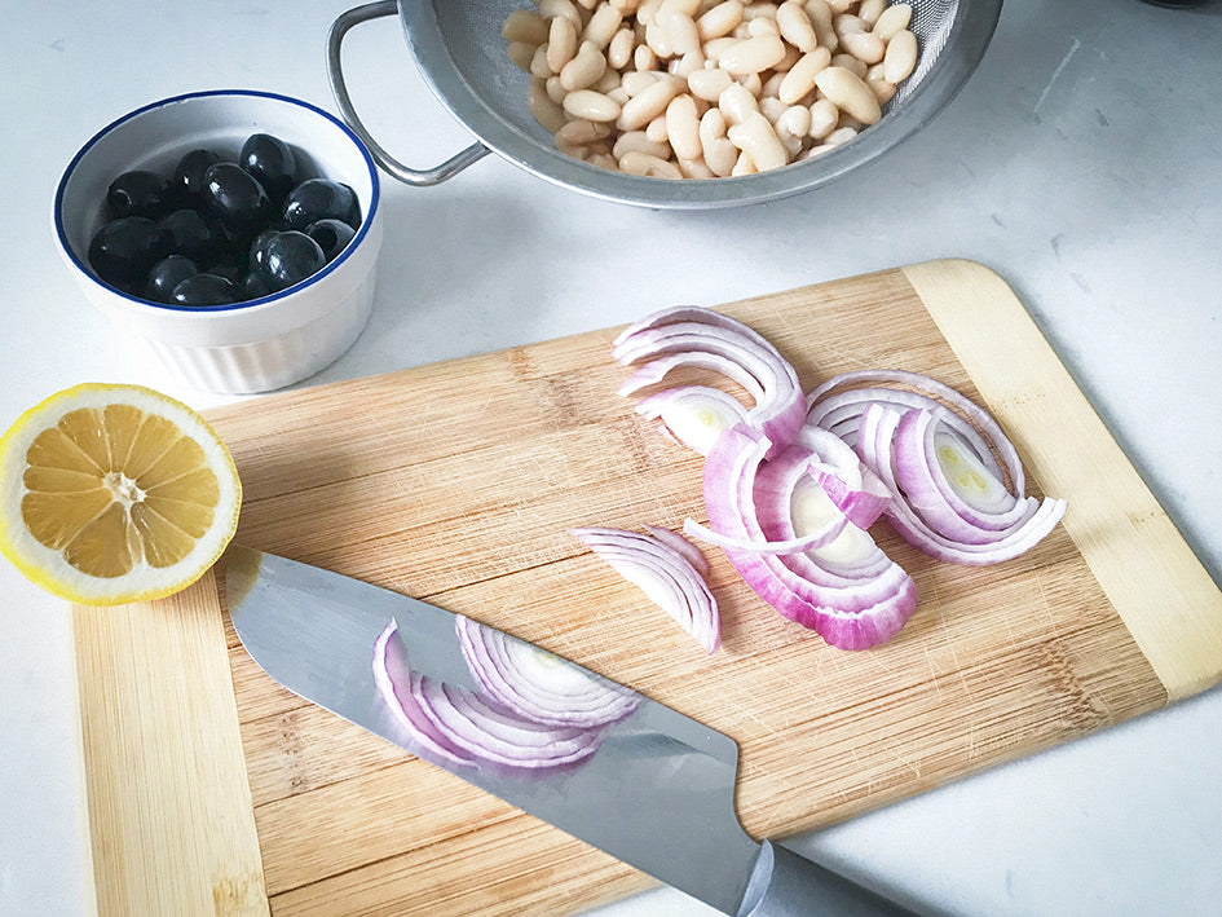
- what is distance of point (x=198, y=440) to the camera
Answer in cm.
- Approximately 44.1 centimeters.
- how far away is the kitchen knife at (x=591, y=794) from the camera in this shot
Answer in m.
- It's about 0.424 meters away.
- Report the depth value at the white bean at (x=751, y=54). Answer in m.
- About 0.519 meters.
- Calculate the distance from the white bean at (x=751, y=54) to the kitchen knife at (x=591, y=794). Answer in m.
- Somewhere around 0.232 meters.
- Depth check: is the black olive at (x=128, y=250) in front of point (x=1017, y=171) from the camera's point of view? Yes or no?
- Yes
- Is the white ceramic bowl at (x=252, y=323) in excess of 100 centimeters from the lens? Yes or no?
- No
